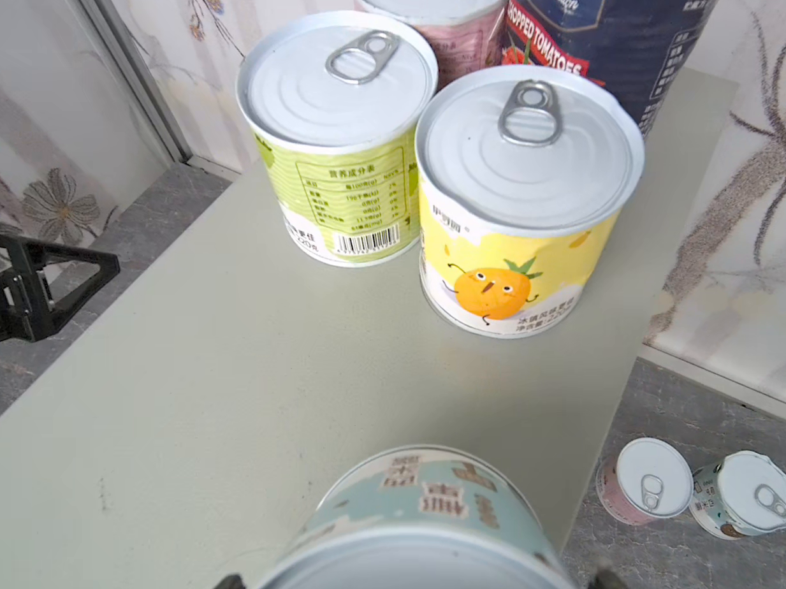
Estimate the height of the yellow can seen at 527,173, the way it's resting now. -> Around 61 millimeters
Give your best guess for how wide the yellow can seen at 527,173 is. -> Around 64 millimeters
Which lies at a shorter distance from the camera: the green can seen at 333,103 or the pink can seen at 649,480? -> The green can
